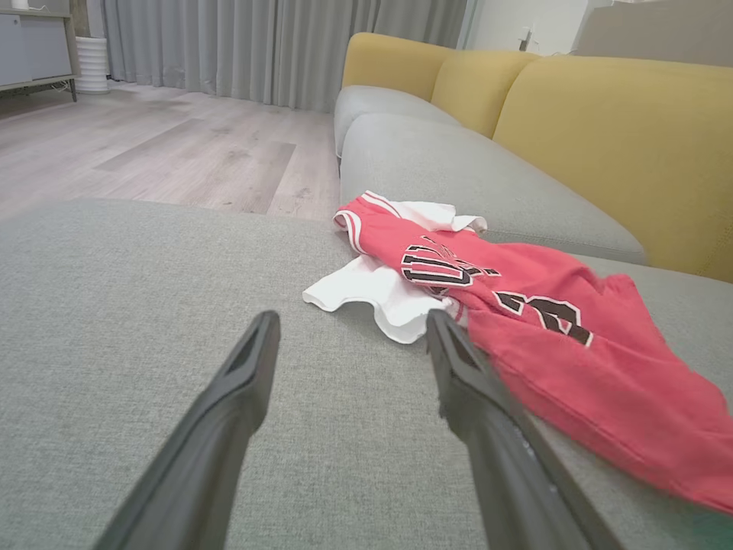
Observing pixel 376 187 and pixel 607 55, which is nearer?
pixel 376 187

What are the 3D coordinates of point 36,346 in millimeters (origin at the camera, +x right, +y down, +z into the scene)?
(-205, 44, 216)

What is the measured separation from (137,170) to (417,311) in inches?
64.20

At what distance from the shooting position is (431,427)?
21.5 centimetres

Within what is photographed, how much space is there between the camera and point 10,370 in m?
0.198

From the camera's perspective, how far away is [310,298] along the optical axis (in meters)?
0.290

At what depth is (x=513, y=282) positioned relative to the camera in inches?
13.20

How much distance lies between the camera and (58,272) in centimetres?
28.3

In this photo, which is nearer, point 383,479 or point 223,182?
point 383,479

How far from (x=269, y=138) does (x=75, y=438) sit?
7.737 feet

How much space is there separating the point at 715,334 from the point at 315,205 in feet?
4.221

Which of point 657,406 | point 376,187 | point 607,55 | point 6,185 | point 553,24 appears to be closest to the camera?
point 657,406

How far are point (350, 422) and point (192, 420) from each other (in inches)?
6.13

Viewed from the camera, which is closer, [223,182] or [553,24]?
[223,182]

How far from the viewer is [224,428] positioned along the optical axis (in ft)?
0.220

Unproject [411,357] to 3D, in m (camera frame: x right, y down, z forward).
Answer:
(0.032, 0.057, 0.259)

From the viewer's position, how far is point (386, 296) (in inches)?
11.09

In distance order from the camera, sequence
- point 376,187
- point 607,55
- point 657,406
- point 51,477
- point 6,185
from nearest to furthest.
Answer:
point 51,477
point 657,406
point 376,187
point 6,185
point 607,55

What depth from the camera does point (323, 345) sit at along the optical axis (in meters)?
0.255

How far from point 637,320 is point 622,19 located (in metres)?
1.621

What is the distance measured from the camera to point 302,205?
58.08 inches

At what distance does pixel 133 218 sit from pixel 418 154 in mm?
675

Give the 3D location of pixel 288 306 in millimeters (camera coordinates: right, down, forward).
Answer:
(-61, 24, 285)
